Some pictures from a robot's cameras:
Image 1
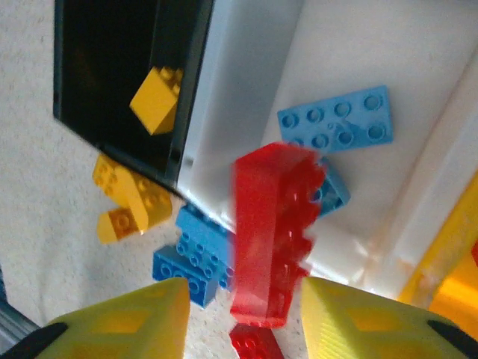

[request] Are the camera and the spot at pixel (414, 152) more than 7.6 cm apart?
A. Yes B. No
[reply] A. Yes
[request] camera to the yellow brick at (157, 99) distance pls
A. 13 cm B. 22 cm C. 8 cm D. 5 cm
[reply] B. 22 cm
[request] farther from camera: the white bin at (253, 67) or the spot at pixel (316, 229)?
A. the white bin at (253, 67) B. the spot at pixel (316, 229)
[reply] B. the spot at pixel (316, 229)
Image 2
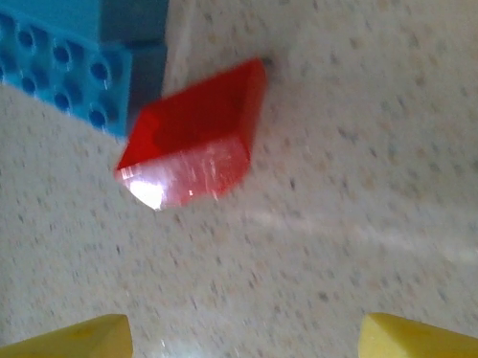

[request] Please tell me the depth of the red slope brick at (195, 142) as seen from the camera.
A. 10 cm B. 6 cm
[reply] A. 10 cm
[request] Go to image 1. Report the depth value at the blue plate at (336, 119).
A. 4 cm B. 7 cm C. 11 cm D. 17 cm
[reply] D. 17 cm
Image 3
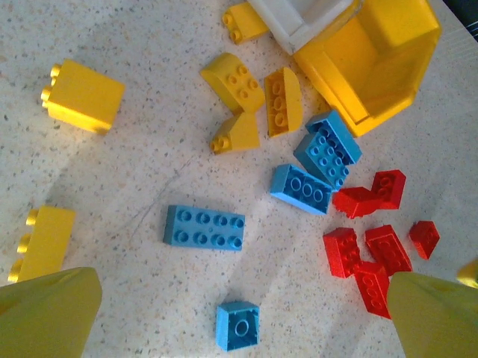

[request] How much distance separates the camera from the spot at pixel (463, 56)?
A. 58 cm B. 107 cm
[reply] A. 58 cm
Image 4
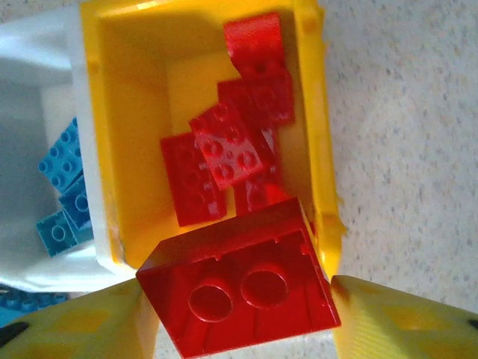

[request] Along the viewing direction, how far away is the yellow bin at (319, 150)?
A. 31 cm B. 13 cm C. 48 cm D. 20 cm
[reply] B. 13 cm
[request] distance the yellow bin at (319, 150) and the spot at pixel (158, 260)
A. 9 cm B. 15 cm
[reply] A. 9 cm
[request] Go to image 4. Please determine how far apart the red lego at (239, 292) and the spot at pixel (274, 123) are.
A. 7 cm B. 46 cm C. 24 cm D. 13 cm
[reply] D. 13 cm
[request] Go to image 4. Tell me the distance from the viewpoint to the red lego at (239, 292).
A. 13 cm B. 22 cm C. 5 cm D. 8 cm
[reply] D. 8 cm
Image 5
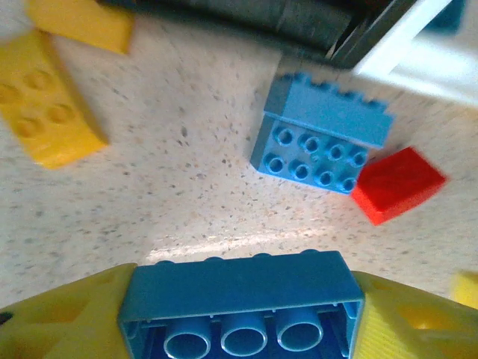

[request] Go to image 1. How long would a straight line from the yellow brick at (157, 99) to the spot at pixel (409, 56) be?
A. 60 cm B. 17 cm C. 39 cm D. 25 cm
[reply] B. 17 cm
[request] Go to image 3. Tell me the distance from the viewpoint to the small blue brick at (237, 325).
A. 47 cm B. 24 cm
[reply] B. 24 cm
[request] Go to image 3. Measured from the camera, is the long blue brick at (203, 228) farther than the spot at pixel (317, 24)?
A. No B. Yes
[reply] A. No
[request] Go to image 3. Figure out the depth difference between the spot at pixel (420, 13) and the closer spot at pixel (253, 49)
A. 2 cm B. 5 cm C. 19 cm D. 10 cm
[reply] B. 5 cm
